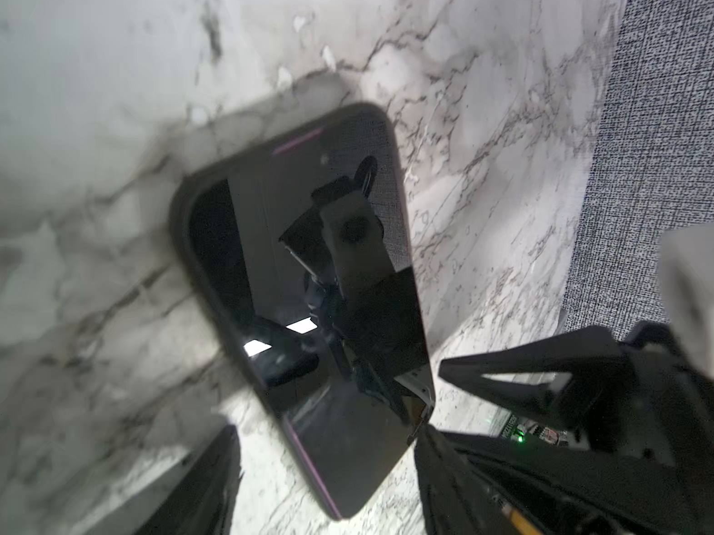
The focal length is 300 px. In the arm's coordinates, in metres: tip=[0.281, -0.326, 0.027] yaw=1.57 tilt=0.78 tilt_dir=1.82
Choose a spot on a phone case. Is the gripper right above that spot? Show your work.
Phone case: at (181, 226)
Spot straight below the gripper: (292, 419)
Offset right in the picture ≈ -0.027 m
Offset up in the picture ≈ 0.065 m
Picture right, in the arm's axes = (cos(yaw), sin(yaw)) = (cos(1.57), sin(1.57)) = (0.001, 1.000)
Picture up, in the arm's axes = (-sin(yaw), cos(yaw)) = (-1.000, 0.001)
Move = offset right × picture right + offset up × picture up = -0.027 × (0.001, 1.000) + 0.065 × (-1.000, 0.001) = (-0.065, -0.027) m
Target = tip + move = (0.281, -0.326) + (-0.065, -0.027) = (0.216, -0.353) m
Distance to move = √((-0.065)² + (-0.027)²) = 0.070 m
Lined up (within 0.02 m)? 0.070 ≥ 0.02, so no
